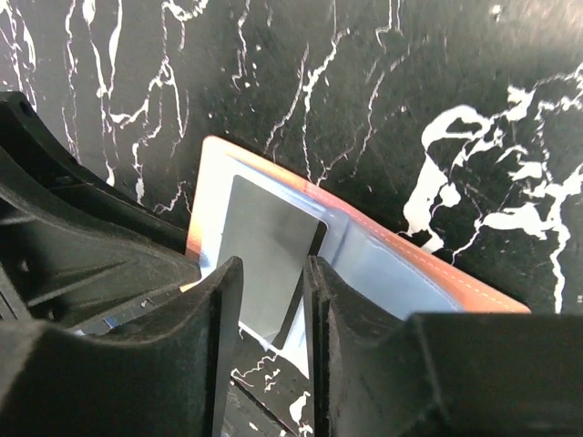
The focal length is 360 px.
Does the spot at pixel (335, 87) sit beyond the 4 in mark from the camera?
Yes
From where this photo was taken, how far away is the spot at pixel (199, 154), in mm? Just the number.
196
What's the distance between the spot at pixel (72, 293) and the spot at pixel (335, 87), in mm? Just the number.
158
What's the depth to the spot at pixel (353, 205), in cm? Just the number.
15.4
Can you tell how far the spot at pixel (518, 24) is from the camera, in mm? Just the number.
105
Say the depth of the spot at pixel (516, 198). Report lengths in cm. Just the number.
11.9
